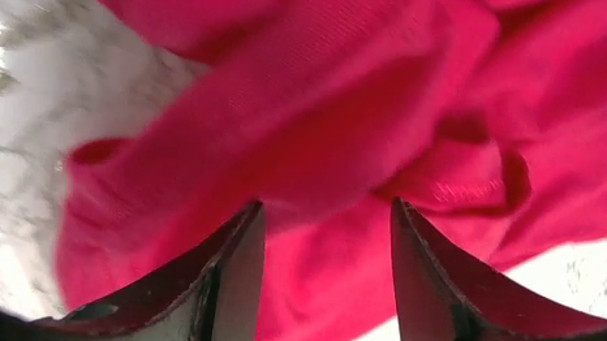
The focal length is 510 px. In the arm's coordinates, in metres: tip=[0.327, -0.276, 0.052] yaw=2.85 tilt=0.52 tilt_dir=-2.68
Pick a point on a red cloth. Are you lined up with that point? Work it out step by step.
Red cloth: pixel (483, 31)
Spot straight below the gripper: (318, 206)
Error right in the image: about 0.056 m
Error up in the image: about 0.045 m
Image right, in the arm's axes = (cos(yaw), sin(yaw)) = (cos(2.85), sin(2.85)) = (-0.958, 0.287)
Image up, in the arm's axes = (-sin(yaw), cos(yaw)) = (-0.287, -0.958)
Move = error right * image right + error up * image up = 0.056 * (-0.958, 0.287) + 0.045 * (-0.287, -0.958) = (-0.067, -0.027) m
Goal = tip + move = (0.327, -0.276) + (-0.067, -0.027) = (0.260, -0.303) m
Distance to move = sqrt((-0.067)^2 + (-0.027)^2) = 0.072 m
Lined up (within 0.02 m)? 0.072 >= 0.02, so no
